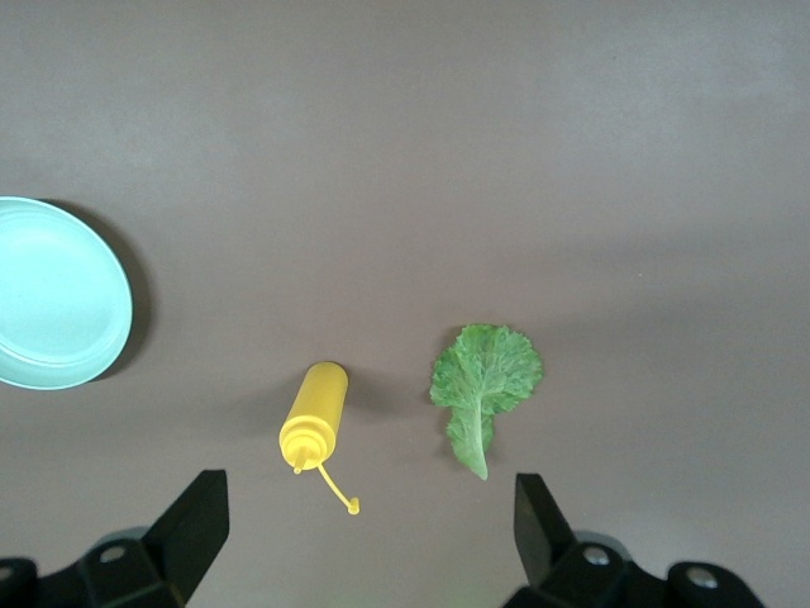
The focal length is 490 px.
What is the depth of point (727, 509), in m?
0.61
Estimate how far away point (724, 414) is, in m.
0.57
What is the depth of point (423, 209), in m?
0.50
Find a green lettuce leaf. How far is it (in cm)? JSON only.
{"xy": [490, 370], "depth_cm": 52.8}
